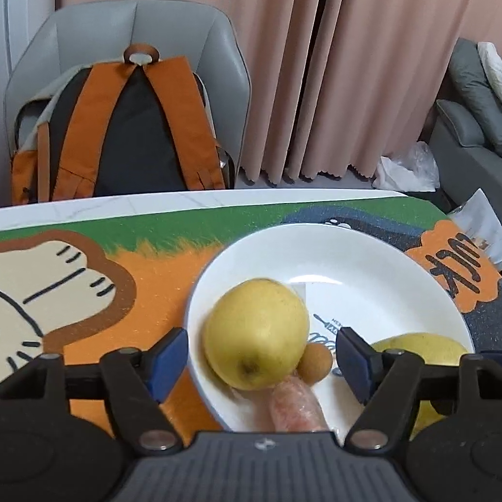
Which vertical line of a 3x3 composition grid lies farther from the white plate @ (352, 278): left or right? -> Left
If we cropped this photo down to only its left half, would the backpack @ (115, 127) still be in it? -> Yes
